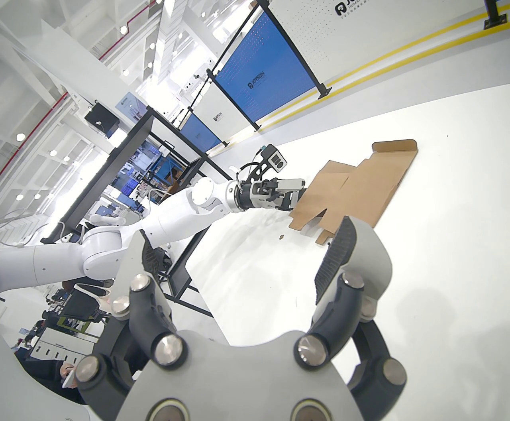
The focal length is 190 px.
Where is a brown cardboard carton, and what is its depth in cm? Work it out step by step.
Location: (361, 190)
Edge pixels: (317, 242), (385, 141)
Size in the image = √((385 − 317)² + (242 − 141)²) = 122 px
Physical size ≈ 22.7 cm
Depth = focal length × physical size / size in the image = 190 × 22.7 / 122 = 35.4 cm
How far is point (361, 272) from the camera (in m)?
0.078
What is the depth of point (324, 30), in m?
1.371
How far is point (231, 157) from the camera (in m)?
2.825
